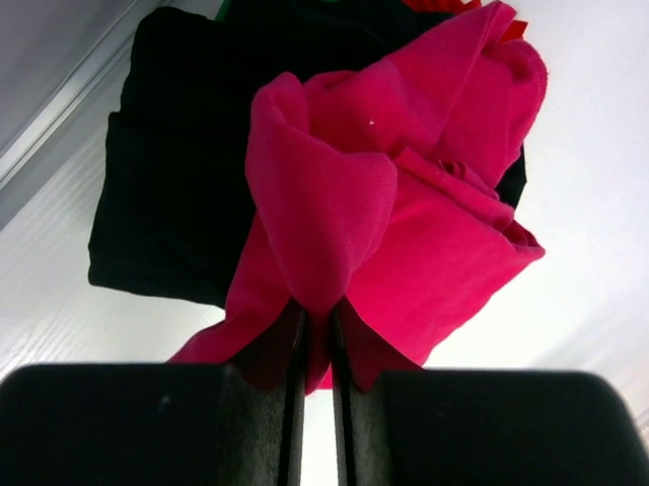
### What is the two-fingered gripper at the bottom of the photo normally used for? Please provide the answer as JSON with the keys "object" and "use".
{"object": "two-fingered gripper", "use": "grasping and moving objects"}

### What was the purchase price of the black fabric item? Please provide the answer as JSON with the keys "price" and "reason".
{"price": null, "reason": "The price cannot be determined from the photo."}

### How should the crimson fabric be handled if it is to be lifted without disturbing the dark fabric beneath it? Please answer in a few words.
Grip only the top layer and lift slowly.

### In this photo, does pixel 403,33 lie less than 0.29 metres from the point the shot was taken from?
yes

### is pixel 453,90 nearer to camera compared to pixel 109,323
yes

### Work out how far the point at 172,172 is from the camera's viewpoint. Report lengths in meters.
Around 0.194 metres.

